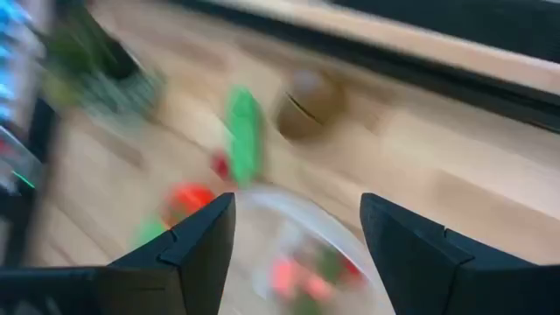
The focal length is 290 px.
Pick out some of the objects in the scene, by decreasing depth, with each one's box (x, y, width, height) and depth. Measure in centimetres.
- potted green plant: [32, 4, 130, 121]; 29.7 cm
- small red object: [212, 151, 19, 30]; 29.5 cm
- small red object: [171, 184, 44, 31]; 28.4 cm
- green vegetable: [228, 87, 33, 100]; 27.4 cm
- pink food piece: [272, 258, 29, 41]; 25.1 cm
- pink food piece: [305, 274, 28, 27]; 24.3 cm
- green vegetable: [317, 247, 27, 37]; 23.7 cm
- small red object: [341, 256, 21, 27]; 22.7 cm
- brown round object: [276, 70, 68, 70]; 22.2 cm

